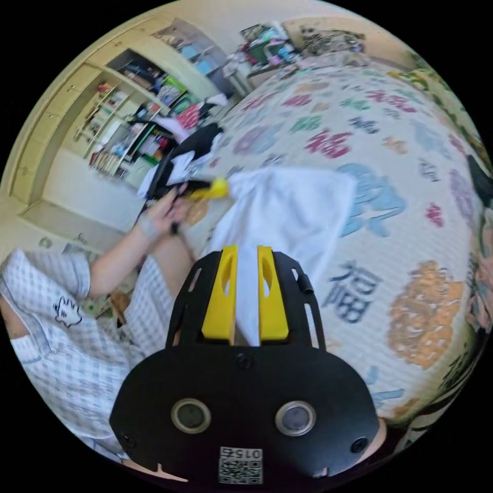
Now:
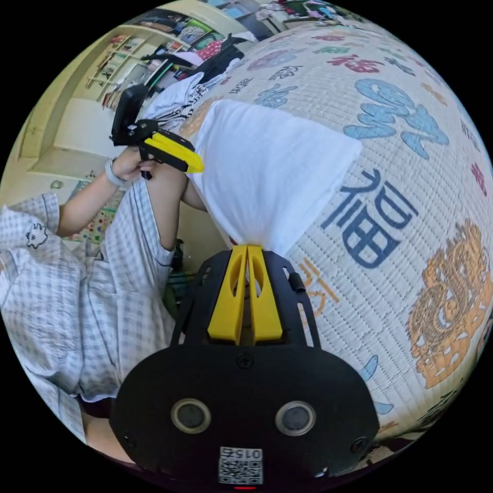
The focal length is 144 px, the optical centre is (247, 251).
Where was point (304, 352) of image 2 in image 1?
on the gripper
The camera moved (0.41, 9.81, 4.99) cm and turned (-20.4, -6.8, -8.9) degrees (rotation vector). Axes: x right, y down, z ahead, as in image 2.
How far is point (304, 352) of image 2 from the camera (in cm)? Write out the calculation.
In image 1: it moves with the camera, so can't triangulate
Depth by eye ≈ 4.6 cm
